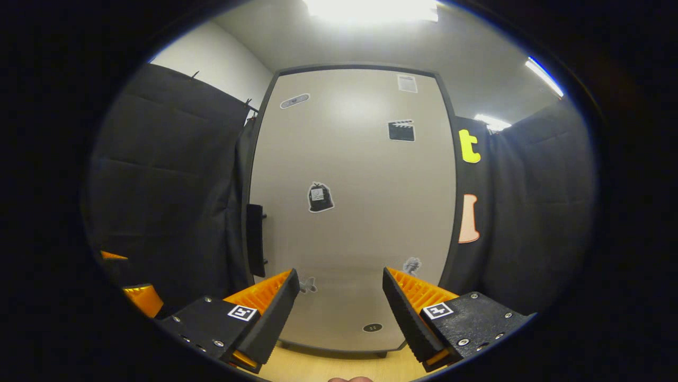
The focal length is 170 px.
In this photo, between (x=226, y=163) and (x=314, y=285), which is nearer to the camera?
(x=314, y=285)

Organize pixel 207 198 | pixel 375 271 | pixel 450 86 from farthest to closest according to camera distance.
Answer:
pixel 450 86 → pixel 207 198 → pixel 375 271

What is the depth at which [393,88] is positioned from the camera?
0.841 ft

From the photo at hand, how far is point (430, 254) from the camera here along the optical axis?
0.231 metres

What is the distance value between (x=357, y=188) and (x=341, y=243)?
10.1 cm

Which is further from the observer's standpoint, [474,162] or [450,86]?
[450,86]

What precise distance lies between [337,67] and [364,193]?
0.324m

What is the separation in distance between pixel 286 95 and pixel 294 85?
0.121 ft

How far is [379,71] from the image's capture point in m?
0.262

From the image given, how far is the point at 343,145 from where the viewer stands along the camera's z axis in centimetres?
26.4

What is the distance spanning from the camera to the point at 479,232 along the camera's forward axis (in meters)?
0.665

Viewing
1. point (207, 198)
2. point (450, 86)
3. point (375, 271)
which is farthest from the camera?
point (450, 86)

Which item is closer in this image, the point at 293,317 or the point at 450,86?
the point at 293,317

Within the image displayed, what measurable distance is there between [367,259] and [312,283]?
112 millimetres

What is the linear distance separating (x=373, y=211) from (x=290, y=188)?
0.465 ft

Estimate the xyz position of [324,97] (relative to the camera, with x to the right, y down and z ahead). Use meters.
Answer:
(-0.030, -0.213, 0.275)

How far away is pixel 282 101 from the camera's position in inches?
11.38

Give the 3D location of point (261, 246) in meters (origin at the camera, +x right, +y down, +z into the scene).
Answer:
(-0.131, 0.096, 0.247)

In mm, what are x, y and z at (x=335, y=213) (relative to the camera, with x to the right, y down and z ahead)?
(-7, 32, 260)

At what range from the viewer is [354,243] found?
253mm

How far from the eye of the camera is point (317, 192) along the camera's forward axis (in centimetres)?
26.7

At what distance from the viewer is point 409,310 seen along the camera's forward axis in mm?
73

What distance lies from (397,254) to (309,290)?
173 millimetres
